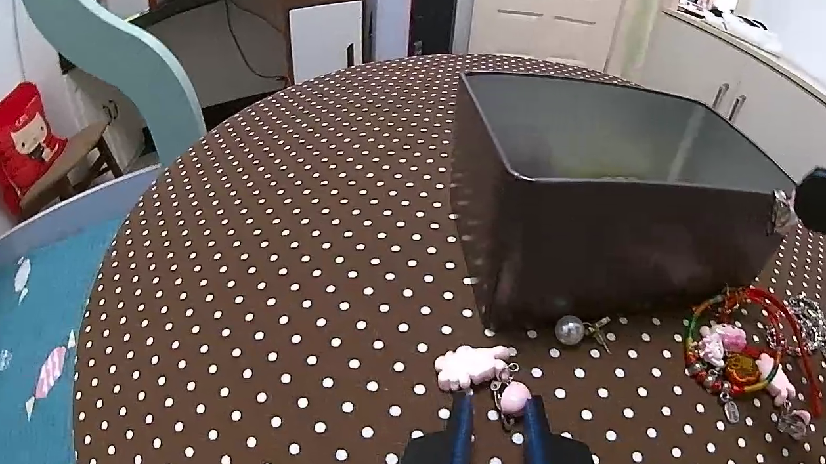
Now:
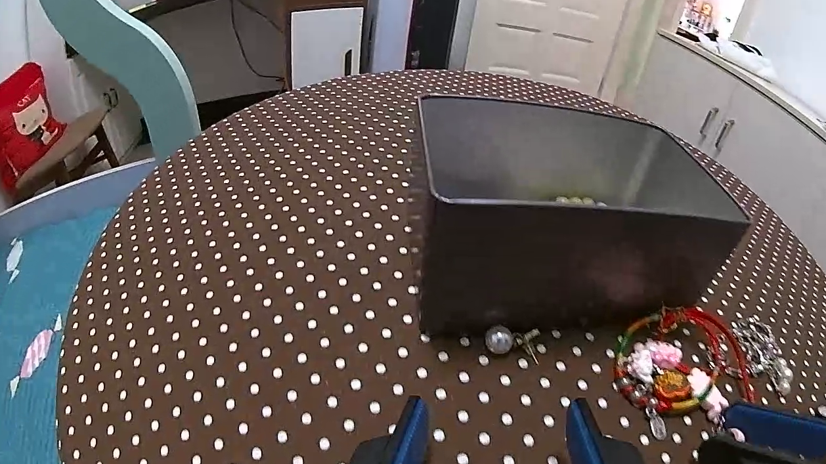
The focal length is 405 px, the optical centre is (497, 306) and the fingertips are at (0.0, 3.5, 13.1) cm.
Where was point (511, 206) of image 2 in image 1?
[582, 183]
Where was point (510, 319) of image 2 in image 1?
[577, 308]
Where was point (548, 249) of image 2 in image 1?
[620, 223]
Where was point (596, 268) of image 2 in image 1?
[658, 249]
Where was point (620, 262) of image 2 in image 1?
[680, 242]
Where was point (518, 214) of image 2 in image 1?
[588, 191]
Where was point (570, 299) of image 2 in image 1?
[633, 283]
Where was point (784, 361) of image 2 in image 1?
out of view
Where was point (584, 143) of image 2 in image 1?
[630, 119]
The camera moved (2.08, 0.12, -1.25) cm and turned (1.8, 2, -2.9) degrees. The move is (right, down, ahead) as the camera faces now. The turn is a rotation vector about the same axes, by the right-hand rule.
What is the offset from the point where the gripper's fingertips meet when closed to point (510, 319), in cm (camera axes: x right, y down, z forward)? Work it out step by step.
In image 1: (577, 308)
Lens distortion: small
Without the rotation = (577, 308) rotated by (-1.8, -2, 2.9) degrees = (562, 324)
Shift in x = 562 - 510 = 52 px
Pixels from centre = 562 - 497 = 65 px
Depth = (focal length * move right - pixels from centre * move ahead) / shift = (405 * 2.08 - 65 * (-1.25)) / 52 = (842.4 - (-81.25)) / 52 = 923.65 / 52 = 17.8 cm
Right of the camera = (x - centre x) * depth / focal length = (510 - 497) * 17.8 / 405 = 0.6 cm
Down from the camera = (y - centre y) * depth / focal length = (319 - 306) * 17.8 / 405 = 0.6 cm
From the fingertips = (right, down, depth) - fingertips = (0.6, 0.6, 17.8) - (0.0, 3.5, 13.1) = (0.6, -2.9, 4.7) cm
Between the fingers? no
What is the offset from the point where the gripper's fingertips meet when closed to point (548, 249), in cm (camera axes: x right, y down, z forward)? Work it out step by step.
In image 1: (620, 223)
Lens distortion: too large to triangulate
Depth by eye: about 14.0 cm
Right of the camera = (x - centre x) * depth / focal length = (548 - 497) * 14.0 / 405 = 1.8 cm
Down from the camera = (y - centre y) * depth / focal length = (249 - 306) * 14.0 / 405 = -2.0 cm
From the fingertips = (right, down, depth) - fingertips = (1.8, -2.0, 14.0) - (0.0, 3.5, 13.1) = (1.8, -5.5, 0.9) cm
Between the fingers? no
